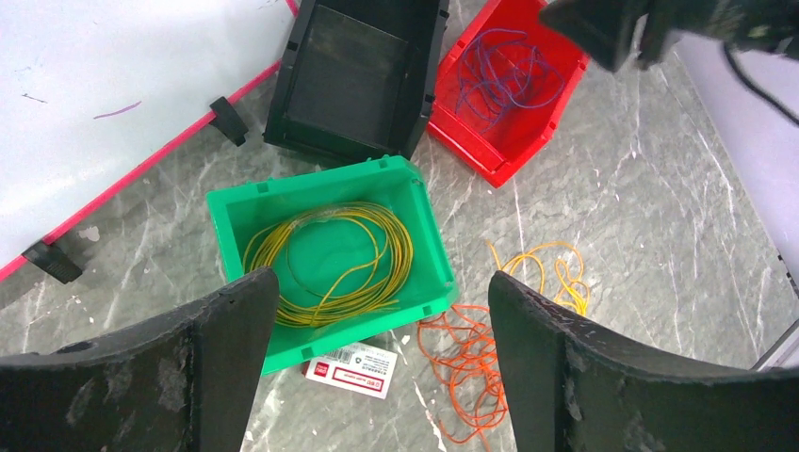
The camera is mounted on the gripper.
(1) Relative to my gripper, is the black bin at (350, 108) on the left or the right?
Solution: left
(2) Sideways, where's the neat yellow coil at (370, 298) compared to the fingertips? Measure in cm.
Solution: 2 cm to the left
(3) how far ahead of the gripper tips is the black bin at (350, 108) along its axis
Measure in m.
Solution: 0.26 m
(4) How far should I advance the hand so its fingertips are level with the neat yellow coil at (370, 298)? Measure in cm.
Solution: 9 cm
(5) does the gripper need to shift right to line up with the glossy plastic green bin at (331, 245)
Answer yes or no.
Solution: no
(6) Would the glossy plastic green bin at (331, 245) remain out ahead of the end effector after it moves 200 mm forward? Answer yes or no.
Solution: no
